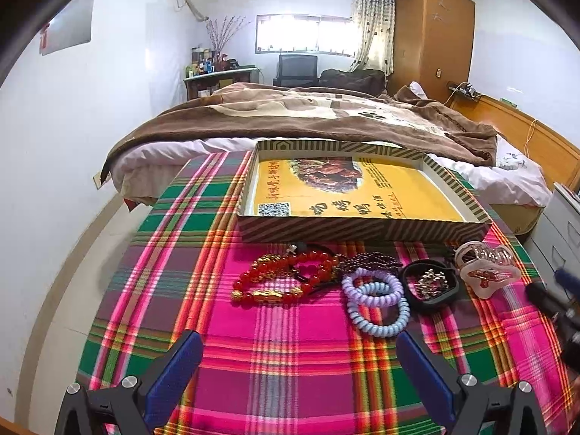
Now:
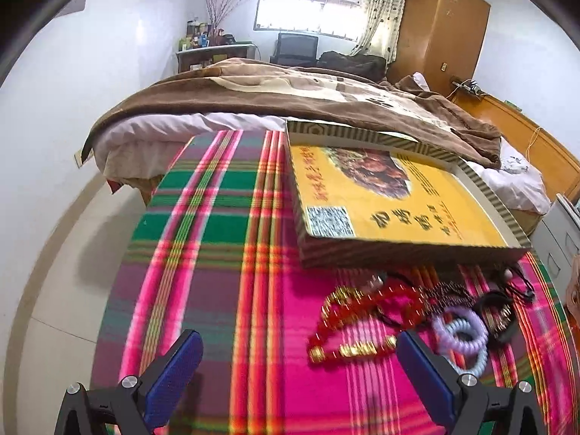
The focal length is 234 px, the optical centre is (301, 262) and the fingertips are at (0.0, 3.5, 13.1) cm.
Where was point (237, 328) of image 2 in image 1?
[191, 280]
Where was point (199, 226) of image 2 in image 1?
[182, 221]
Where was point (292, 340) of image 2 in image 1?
[224, 287]
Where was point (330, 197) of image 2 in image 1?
[280, 196]
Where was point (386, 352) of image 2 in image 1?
[291, 298]
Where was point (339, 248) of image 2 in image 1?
[266, 225]
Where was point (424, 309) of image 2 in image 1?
[333, 269]
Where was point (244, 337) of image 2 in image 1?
[194, 285]
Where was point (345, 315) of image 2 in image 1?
[264, 272]
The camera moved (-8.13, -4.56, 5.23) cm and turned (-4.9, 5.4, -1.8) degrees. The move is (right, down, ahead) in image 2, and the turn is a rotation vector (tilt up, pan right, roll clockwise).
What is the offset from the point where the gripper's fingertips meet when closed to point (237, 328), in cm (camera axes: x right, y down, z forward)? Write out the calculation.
Same point in image 1: (191, 280)
Lens distortion: too large to triangulate
Depth by eye ≈ 14.0 cm
Right of the camera ≈ -4.0 cm
Down from the camera ≈ 4.2 cm
Offset = (right, down, depth) - fingertips = (-4.0, 4.2, 14.0) - (0.0, 3.5, 13.1) = (-4.0, 0.7, 0.9) cm
Between the fingers? maybe
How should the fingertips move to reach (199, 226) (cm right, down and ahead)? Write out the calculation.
Same point in image 1: (182, 221)
Lens distortion: too large to triangulate
Depth by eye ≈ 18.7 cm
Right of the camera ≈ -8.7 cm
Down from the camera ≈ -3.1 cm
Offset = (right, down, depth) - fingertips = (-8.7, -3.1, 18.7) - (0.0, 3.5, 13.1) = (-8.7, -6.6, 5.6) cm
Between the fingers? no
